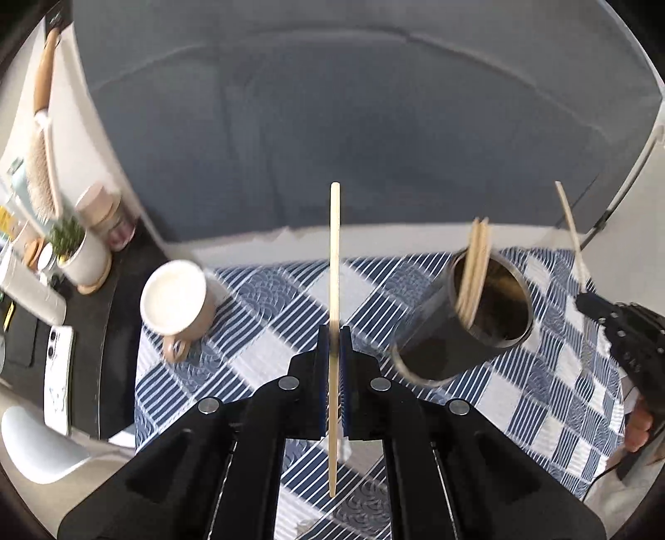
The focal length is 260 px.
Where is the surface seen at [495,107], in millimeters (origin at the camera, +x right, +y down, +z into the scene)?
(221, -221, 239)

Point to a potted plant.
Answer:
[77, 253]

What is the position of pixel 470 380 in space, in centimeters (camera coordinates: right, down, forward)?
(20.0, 15.7, 30.5)

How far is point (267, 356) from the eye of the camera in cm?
31.3

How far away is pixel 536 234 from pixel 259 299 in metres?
0.670

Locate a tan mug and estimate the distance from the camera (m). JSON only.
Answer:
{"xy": [177, 303], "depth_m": 0.273}

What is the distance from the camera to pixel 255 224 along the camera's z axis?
39.8cm

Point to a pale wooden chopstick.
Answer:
[335, 257]

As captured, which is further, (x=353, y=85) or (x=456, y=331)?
(x=353, y=85)

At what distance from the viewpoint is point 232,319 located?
0.336 m

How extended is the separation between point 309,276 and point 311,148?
0.183 meters

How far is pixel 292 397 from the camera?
0.239 feet

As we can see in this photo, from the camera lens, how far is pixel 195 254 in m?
0.438

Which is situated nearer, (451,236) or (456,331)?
(456,331)

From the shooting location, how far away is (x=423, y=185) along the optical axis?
36.5 centimetres

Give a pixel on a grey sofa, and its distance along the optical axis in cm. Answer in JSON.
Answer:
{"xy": [374, 136], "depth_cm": 28.7}

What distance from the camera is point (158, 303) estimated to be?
0.268 meters

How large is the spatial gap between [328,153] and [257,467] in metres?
0.326

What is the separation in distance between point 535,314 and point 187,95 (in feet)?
2.077

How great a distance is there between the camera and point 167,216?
0.350 metres

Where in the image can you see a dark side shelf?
(80,346)
